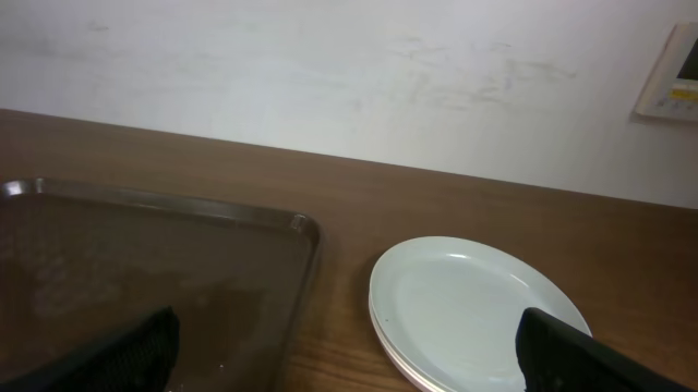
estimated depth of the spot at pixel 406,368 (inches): 10
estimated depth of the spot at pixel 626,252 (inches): 18
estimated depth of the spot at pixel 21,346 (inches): 10
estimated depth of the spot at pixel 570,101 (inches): 21
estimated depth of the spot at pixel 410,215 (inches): 19
